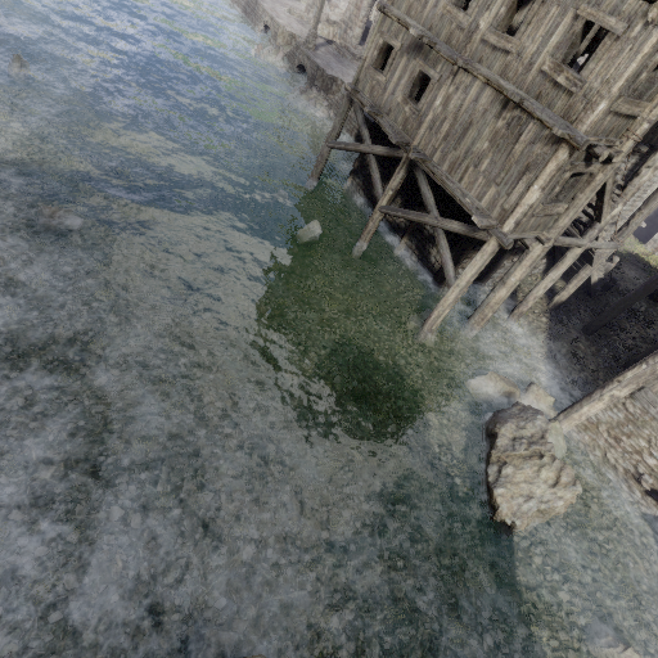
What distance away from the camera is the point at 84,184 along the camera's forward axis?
45.5 feet

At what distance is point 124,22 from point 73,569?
104ft

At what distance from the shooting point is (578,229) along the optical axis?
602 inches

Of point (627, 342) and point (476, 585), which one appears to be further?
point (627, 342)

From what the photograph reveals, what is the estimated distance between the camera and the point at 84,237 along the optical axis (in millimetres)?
12106

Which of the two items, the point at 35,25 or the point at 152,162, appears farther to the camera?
the point at 35,25

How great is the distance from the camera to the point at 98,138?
1617 centimetres

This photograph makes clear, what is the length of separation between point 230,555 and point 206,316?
6.30 metres

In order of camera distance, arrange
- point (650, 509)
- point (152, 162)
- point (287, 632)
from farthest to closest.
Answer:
point (152, 162) → point (650, 509) → point (287, 632)

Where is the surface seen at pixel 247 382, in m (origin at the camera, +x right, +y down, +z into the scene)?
(-2.13, 1.38, 10.75)

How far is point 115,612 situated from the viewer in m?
6.65

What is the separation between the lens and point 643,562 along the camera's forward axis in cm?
1075

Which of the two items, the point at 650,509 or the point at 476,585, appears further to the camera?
the point at 650,509

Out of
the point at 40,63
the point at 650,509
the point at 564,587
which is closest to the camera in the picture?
the point at 564,587

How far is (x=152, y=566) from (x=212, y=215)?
11692mm

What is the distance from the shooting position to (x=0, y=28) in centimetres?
1907

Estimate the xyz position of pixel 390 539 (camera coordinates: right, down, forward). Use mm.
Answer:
(1349, 4640, 9185)

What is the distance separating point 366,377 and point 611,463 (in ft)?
25.1

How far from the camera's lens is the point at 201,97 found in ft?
73.5

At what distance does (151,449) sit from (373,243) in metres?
12.5

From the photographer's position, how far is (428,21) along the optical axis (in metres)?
13.0

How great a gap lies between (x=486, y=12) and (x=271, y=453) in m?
13.2

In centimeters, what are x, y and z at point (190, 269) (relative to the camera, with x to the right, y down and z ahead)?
(-437, -190, 1296)
